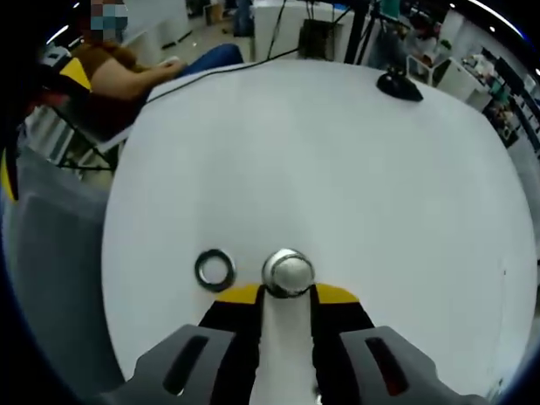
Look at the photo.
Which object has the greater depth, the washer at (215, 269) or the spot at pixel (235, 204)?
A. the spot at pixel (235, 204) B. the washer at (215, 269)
A
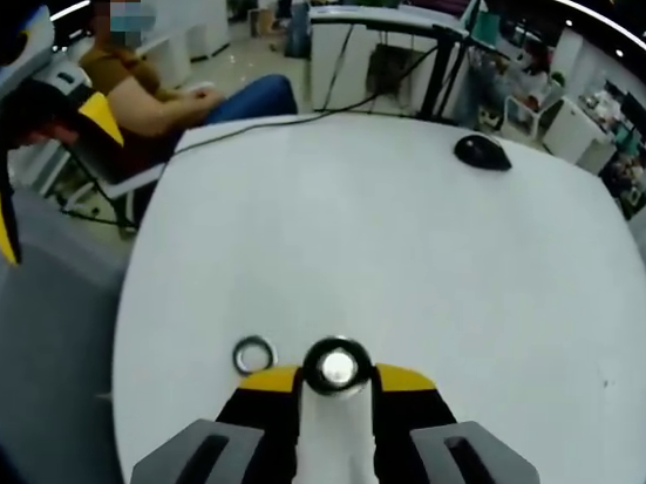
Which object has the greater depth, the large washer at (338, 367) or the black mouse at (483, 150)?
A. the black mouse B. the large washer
A
